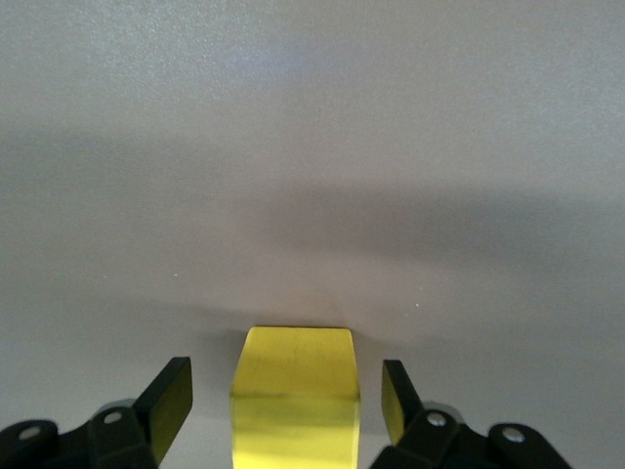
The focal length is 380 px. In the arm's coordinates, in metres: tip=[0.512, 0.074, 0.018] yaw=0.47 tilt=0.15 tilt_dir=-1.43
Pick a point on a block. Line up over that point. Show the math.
Block: pixel (294, 395)
Spot straight below the gripper: (289, 373)
Gap right in the picture ≈ 0.005 m
Gap up in the picture ≈ 0.007 m, after correcting for the viewing angle (in raw pixels, the point is below the landing spot)
Picture right, in the arm's axes = (cos(yaw), sin(yaw)) = (cos(0.47), sin(0.47)) = (0.892, 0.453)
Picture up, in the arm's axes = (-sin(yaw), cos(yaw)) = (-0.453, 0.892)
Move = gap right × picture right + gap up × picture up = 0.005 × (0.892, 0.453) + 0.007 × (-0.453, 0.892) = (0.001, 0.009) m
Target = tip + move = (0.512, 0.074) + (0.001, 0.009) = (0.513, 0.083) m
Length of the move = √(0.001² + 0.009²) = 0.009 m
Lined up to begin with (within 0.02 m)? 0.009 < 0.02, so yes
